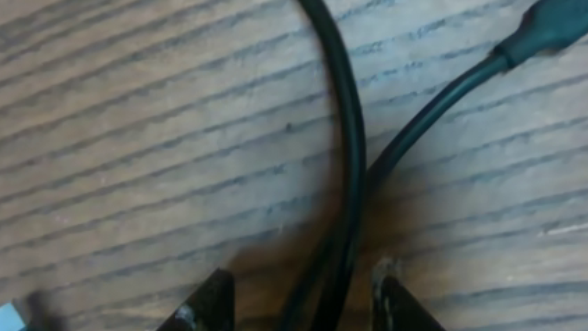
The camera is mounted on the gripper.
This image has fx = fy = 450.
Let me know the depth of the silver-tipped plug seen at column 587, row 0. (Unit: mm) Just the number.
96
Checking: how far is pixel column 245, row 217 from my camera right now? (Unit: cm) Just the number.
11.2
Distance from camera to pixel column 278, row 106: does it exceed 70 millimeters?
Yes
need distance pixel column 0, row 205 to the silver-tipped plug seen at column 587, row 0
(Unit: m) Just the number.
0.153
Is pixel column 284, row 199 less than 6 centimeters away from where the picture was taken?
No
